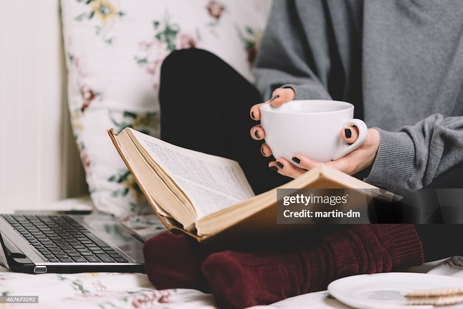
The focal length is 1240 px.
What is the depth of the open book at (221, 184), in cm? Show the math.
Endpoints: (111, 138), (377, 189)
Real size ≈ 30.6 cm
Size in the image = √((377 - 111)² + (189 - 138)²) = 271 px
Depth = focal length × real size / size in the image = 1240 × 30.6 / 271 = 140.0 cm
